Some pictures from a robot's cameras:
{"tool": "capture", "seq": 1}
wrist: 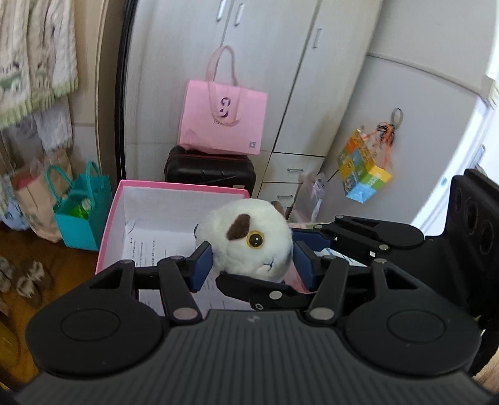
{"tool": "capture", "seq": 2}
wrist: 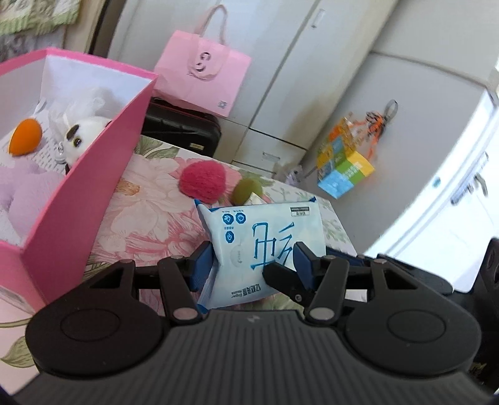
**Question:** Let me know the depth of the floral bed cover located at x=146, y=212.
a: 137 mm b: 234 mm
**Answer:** b: 234 mm

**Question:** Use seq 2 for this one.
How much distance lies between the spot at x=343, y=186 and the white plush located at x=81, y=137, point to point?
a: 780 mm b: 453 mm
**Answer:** a: 780 mm

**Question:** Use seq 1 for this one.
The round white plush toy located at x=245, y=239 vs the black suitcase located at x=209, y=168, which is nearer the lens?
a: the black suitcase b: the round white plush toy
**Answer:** b: the round white plush toy

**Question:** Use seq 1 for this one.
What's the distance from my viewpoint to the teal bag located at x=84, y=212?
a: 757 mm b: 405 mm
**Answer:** a: 757 mm

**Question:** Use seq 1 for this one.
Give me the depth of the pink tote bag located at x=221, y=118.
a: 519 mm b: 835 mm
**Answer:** b: 835 mm

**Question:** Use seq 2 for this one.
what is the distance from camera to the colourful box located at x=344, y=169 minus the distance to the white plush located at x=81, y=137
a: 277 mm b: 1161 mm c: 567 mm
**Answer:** c: 567 mm

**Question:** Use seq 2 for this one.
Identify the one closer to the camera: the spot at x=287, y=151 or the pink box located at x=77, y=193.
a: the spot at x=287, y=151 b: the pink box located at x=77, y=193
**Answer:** b: the pink box located at x=77, y=193

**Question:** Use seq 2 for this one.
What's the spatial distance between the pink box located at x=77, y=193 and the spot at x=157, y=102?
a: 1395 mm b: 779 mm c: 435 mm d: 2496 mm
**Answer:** b: 779 mm

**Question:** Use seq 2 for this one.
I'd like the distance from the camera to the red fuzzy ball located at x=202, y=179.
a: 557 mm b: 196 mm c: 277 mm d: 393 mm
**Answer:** c: 277 mm

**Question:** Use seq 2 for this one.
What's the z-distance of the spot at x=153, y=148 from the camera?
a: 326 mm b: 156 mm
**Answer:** a: 326 mm

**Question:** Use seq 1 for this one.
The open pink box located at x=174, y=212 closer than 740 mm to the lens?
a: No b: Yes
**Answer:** b: Yes

